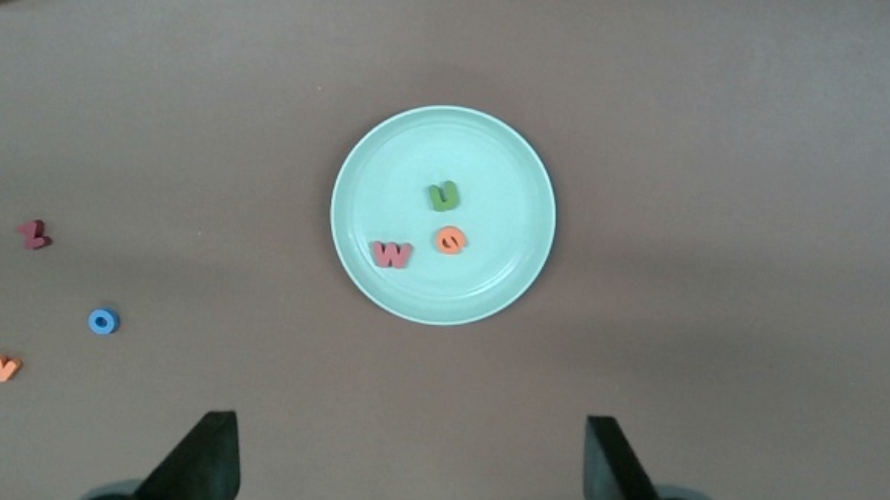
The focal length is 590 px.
[request] Moving forward 15 cm along where it's aimed, does the hand stay short of the blue plate at (429, 147)?
[reply] Yes
[request] To point directly at the blue plate at (429, 147), which way does the arm need to shift in the wrist camera view, upward or downward? Reply in plain English.
[reply] The gripper should go up.
